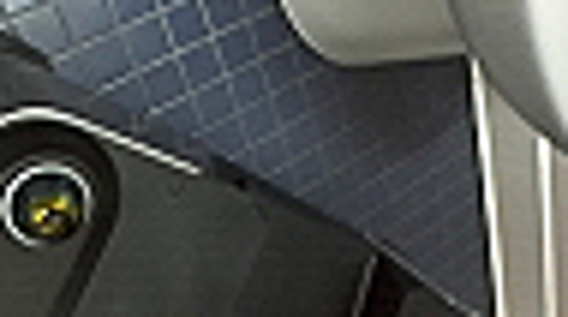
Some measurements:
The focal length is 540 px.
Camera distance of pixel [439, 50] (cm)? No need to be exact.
63 centimetres from the camera.
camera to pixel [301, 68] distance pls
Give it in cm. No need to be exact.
Around 75 centimetres.
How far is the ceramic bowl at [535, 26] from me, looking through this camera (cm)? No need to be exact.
Maybe 36 centimetres.
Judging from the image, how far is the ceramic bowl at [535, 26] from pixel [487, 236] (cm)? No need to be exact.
Looks like 80 centimetres.
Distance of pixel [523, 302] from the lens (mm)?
It's about 1124 millimetres away.
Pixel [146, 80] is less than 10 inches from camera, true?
no
